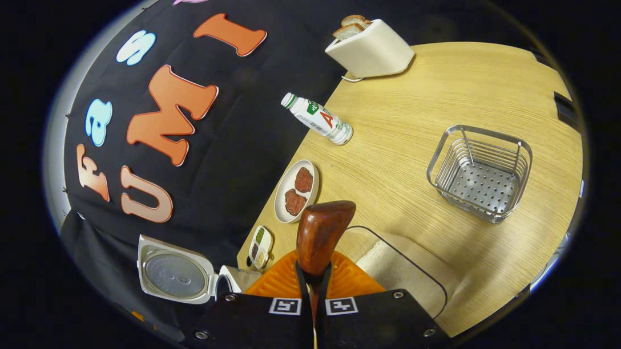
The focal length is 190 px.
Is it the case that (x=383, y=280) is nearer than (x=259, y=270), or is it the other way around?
(x=383, y=280)

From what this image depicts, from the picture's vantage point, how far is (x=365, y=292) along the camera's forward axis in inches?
2.98

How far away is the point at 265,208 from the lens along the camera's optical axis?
72.0 cm

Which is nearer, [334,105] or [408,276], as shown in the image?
[408,276]

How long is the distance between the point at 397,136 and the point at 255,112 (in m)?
0.520

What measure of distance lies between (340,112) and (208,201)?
2.211 feet

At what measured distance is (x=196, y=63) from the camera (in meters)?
0.440

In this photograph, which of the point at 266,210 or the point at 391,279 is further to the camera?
the point at 266,210

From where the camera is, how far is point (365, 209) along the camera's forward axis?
1.043ft

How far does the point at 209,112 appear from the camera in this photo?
55.4 cm

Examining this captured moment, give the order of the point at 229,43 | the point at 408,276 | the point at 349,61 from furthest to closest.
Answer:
the point at 229,43, the point at 349,61, the point at 408,276

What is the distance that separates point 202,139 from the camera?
58.8 centimetres

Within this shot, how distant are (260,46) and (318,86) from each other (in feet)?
1.015

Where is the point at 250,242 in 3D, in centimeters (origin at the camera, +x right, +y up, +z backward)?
(-25.9, -33.3, -70.6)

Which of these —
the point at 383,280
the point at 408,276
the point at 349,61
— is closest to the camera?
the point at 408,276

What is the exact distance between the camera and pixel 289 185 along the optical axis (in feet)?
1.936

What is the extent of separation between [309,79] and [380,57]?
15.38 inches

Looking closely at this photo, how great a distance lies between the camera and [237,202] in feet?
2.516

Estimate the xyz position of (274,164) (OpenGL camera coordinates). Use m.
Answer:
(-0.151, 0.047, -0.748)

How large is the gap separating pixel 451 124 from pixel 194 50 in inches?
31.80

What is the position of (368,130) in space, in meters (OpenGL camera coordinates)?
(0.133, 0.113, -0.392)

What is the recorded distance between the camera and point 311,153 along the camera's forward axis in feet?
1.901

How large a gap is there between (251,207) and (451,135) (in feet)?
2.638
